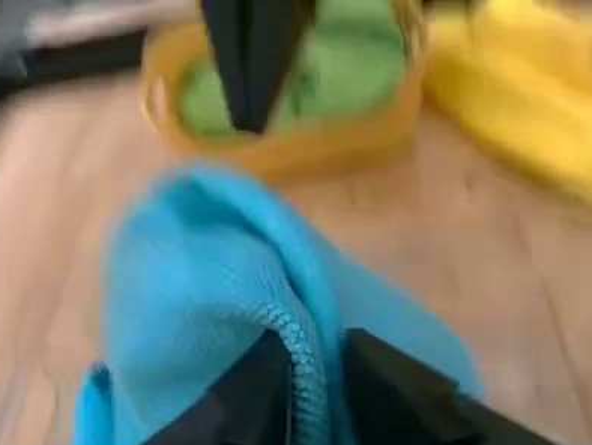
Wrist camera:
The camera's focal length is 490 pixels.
Relative to the jaws, the side-to-side position of the blue towel @ x=302, y=354 is 0.004 m left.
Viewed through the wrist-mounted camera, the blue towel @ x=302, y=354 is displaced vertically from the gripper's boresight by 0.010 m up.
